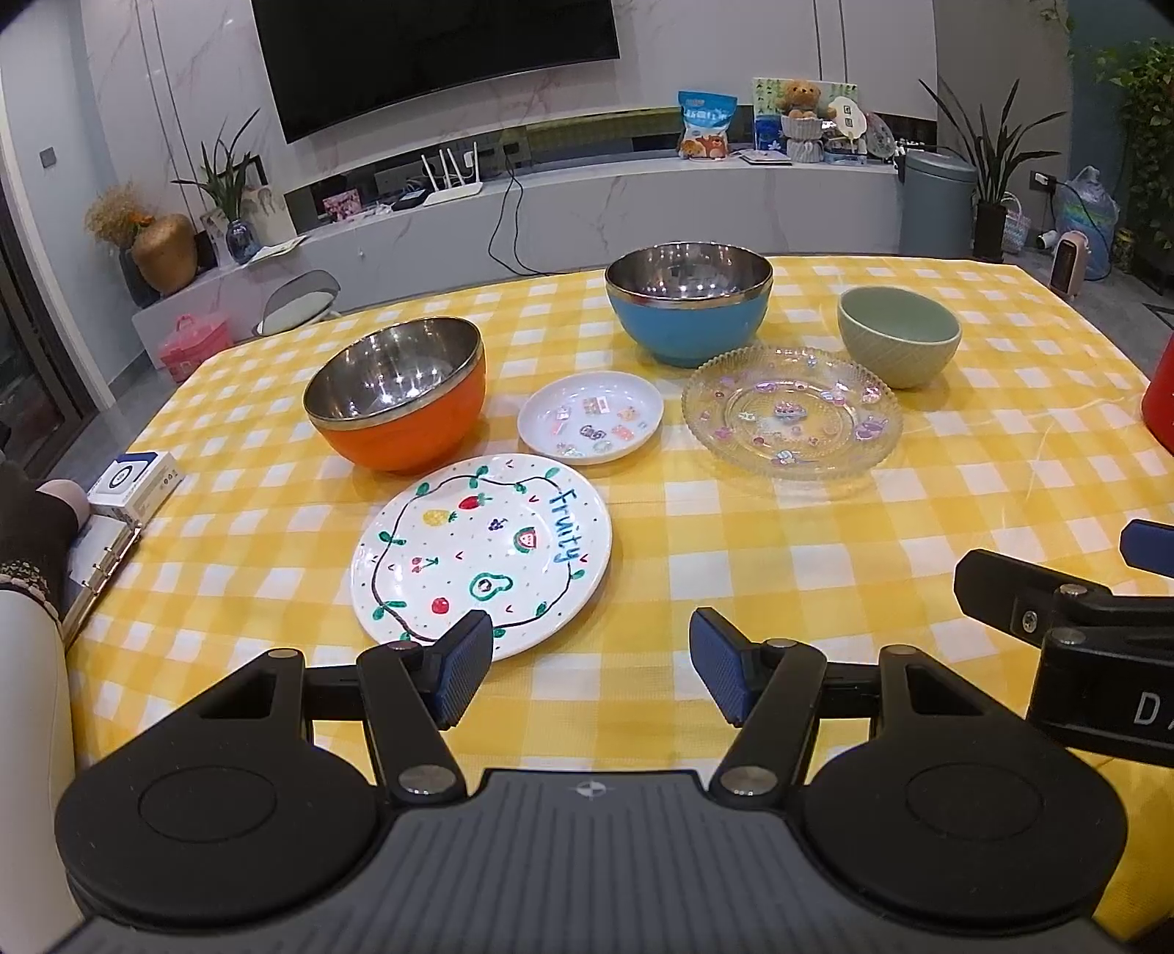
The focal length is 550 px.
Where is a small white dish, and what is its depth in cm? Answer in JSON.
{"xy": [591, 417], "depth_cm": 37.7}
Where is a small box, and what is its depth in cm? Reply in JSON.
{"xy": [136, 481], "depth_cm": 37.5}
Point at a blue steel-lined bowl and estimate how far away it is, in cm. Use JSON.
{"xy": [688, 303], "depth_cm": 34.6}
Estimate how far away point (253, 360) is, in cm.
59.7
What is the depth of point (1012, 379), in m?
0.351
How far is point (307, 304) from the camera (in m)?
1.363
